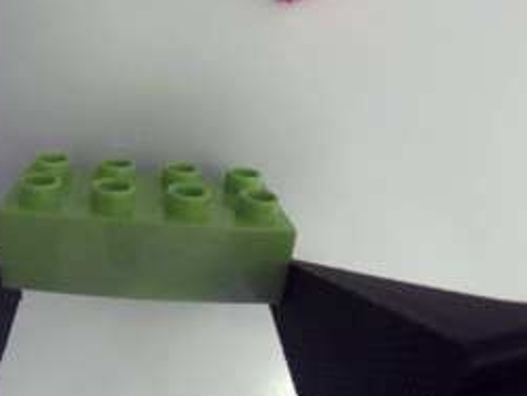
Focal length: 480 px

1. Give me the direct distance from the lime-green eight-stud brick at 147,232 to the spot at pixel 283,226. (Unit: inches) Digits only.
1.3
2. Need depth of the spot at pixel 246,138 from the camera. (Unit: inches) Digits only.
5.5
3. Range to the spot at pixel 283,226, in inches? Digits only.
4.4
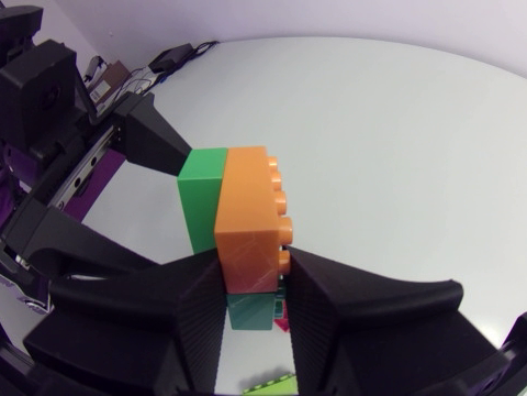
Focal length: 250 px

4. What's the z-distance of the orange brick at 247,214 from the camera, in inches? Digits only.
3.5
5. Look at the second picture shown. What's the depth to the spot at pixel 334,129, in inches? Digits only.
15.3
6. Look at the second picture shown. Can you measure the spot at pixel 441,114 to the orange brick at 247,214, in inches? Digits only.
15.6
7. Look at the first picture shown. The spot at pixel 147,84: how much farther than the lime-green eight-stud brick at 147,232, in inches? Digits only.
1.3
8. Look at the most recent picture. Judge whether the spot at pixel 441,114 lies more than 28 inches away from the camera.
Nope.
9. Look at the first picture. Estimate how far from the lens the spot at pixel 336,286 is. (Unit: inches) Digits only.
3.5
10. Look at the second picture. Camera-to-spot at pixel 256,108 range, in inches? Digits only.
19.8
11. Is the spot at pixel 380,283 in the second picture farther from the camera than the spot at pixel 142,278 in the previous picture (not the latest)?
Nope.
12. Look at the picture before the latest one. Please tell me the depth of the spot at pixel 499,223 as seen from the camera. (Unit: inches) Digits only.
6.3
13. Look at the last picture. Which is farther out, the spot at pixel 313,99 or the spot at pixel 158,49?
spot at pixel 158,49
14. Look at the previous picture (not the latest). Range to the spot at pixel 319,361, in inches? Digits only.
3.8
